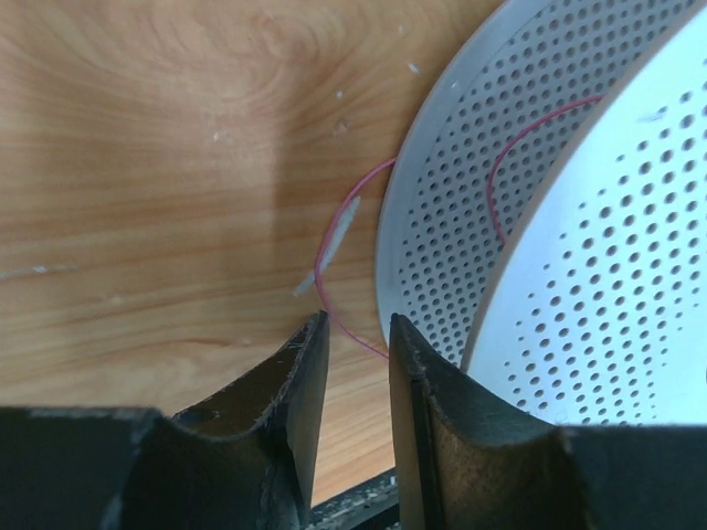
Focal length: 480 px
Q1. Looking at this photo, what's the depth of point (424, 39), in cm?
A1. 13.3

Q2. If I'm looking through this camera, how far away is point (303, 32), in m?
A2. 0.114

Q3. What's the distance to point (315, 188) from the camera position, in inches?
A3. 5.2

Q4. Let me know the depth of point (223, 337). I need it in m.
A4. 0.135

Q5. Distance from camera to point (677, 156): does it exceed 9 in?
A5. nope

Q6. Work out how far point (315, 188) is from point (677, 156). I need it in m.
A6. 0.084

